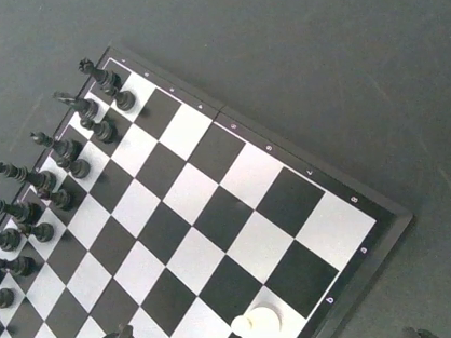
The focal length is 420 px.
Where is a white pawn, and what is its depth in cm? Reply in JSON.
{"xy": [261, 320], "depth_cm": 23.3}
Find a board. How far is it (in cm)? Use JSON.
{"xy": [203, 221], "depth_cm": 26.9}
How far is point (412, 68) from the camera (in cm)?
24.8
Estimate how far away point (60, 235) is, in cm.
32.3
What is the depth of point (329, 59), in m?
0.274
